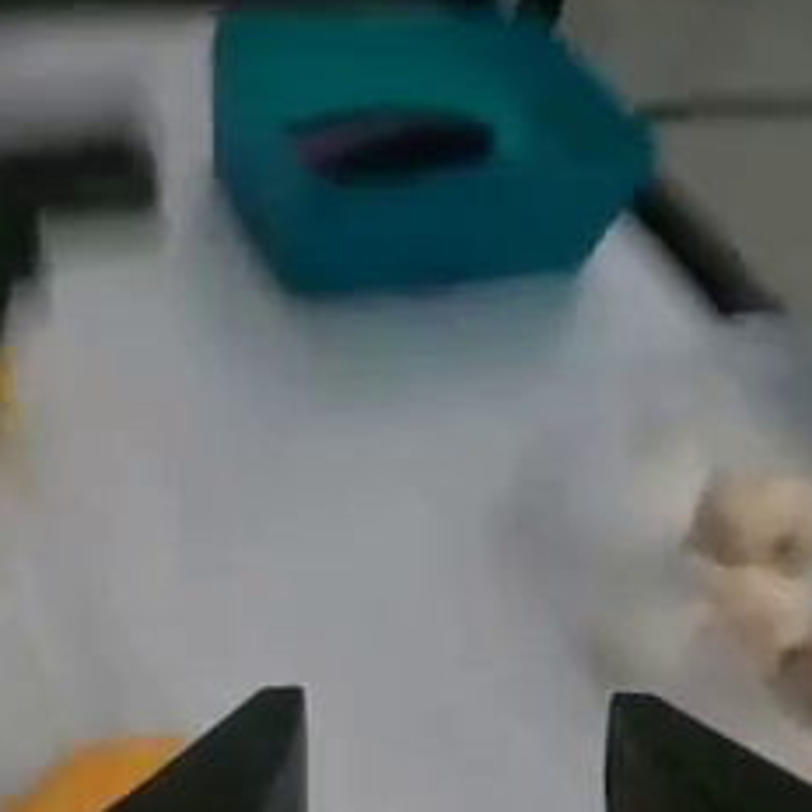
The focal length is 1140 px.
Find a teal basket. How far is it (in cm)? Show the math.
Location: (505, 215)
Edge pixels: (214, 156), (648, 133)
Size in pixels = √((648 − 214)² + (156 − 133)²) = 435 px
True size ≈ 20.3 cm
Depth = focal length × true size ÷ size in pixels = 1140 × 20.3 ÷ 435 = 53.2 cm
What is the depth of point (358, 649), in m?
0.396
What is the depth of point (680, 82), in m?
2.694
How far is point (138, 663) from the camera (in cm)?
37.2
